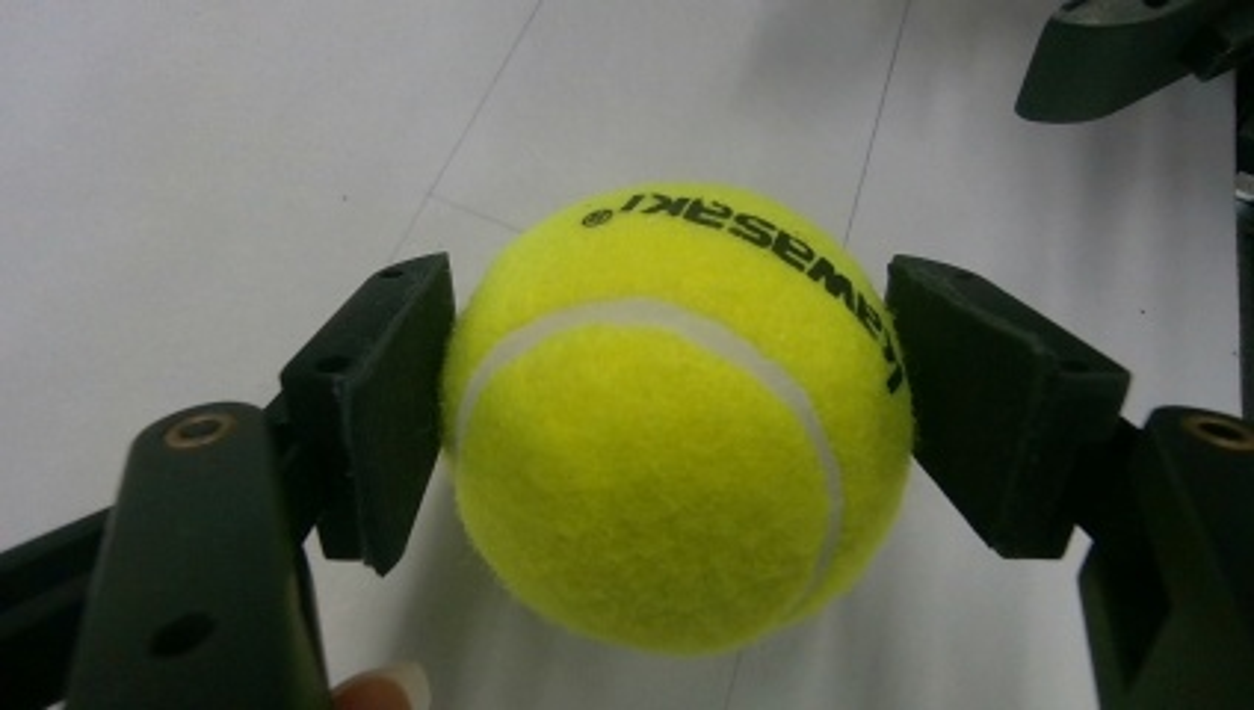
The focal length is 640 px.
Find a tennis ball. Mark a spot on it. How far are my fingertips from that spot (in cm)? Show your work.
Where the fingertips would meet: at (655, 327), depth ≈ 10.8 cm
Tennis ball: at (681, 421), depth ≈ 6.6 cm
Ahead = object depth - fingertip depth = 6.6 - 10.8 = -4.2 cm
Right of the fingertips ≈ 0.1 cm
Down from the fingertips ≈ 1.1 cm
Total distance = √(ahead² + right² + down²) = √((-4.2)² + 0.1² + 1.1²) = 4.3 cm
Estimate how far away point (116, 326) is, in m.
0.119
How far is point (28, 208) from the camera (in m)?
0.123
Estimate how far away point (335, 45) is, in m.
0.148
